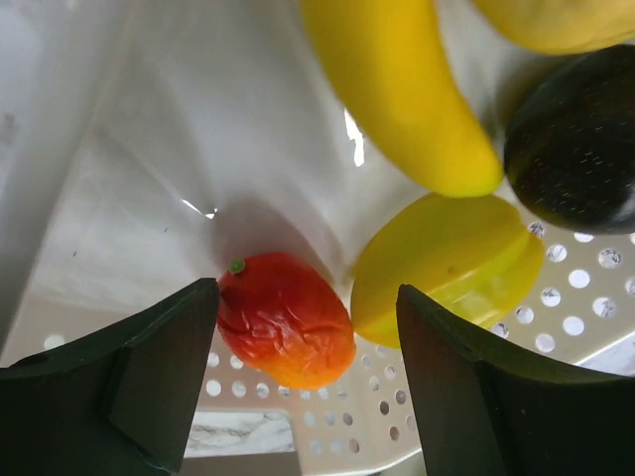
The range from the camera to the surface at <458, 264> is 16.3 cm.
Judging by eye, the surface at <353, 399> is 23.6 cm from the camera.
From where the picture was taken, the surface at <159, 126> is about 13.2 cm away.
The photo places the surface at <462, 382> at a depth of 7.8 cm.
In camera coordinates, the surface at <524, 224> has a depth of 16.1 cm.
Between the surface at <406, 347> and the surface at <70, 394>, the more distant from the lens is the surface at <406, 347>.
A straight line from the surface at <353, 399> to the surface at <524, 224> would be 14.2 cm long.
